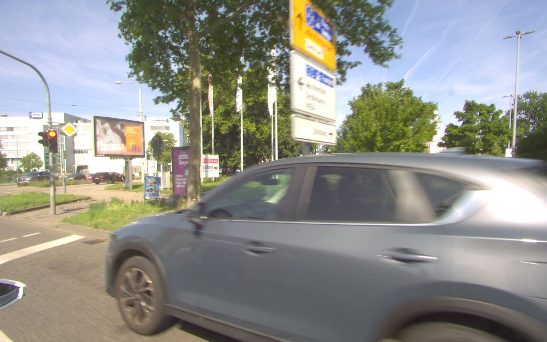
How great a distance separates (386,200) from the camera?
1.70 meters

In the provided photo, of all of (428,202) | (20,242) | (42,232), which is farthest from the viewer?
(42,232)

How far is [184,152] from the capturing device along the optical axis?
1075 centimetres

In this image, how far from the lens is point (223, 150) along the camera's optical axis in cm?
4982

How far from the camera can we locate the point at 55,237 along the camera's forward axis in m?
7.17

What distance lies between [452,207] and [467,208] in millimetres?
94

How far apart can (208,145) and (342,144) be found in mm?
40241

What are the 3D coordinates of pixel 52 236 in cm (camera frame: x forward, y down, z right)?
(721, 150, -569)

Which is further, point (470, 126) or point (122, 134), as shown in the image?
point (470, 126)

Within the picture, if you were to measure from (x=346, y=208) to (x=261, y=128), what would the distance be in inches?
1689

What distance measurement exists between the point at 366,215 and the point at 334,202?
3.78ft

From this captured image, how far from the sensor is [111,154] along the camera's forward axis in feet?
68.5

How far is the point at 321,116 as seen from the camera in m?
6.49

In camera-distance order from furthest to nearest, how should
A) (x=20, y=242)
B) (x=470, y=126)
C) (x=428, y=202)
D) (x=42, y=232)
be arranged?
(x=470, y=126) > (x=42, y=232) > (x=20, y=242) > (x=428, y=202)

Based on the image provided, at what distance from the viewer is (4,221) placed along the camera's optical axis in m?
9.61

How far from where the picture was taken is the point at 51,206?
508 inches

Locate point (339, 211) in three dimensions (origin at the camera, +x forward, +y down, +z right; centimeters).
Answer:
(264, 32, 62)

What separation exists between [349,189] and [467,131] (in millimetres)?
31097

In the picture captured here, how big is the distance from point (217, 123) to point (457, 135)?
33.8m

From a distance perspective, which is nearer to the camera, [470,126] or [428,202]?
[428,202]

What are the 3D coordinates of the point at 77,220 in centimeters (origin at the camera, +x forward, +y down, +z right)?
(827, 125, -580)

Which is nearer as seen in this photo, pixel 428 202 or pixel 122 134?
pixel 428 202

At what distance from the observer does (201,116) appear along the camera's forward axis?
803cm
